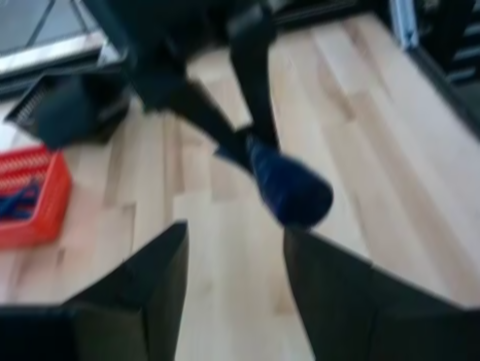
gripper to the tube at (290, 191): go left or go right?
right
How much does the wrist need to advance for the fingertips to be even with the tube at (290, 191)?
0.03 m
